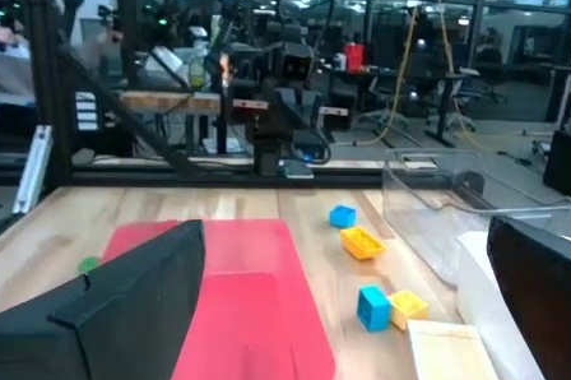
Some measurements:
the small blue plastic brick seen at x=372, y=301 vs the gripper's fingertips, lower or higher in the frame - lower
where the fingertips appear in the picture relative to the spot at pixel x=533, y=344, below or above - above
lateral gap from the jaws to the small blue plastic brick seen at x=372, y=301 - 4.4 centimetres right
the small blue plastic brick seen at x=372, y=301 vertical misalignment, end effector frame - 21.1 centimetres down
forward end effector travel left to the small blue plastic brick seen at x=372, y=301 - 24.4 centimetres
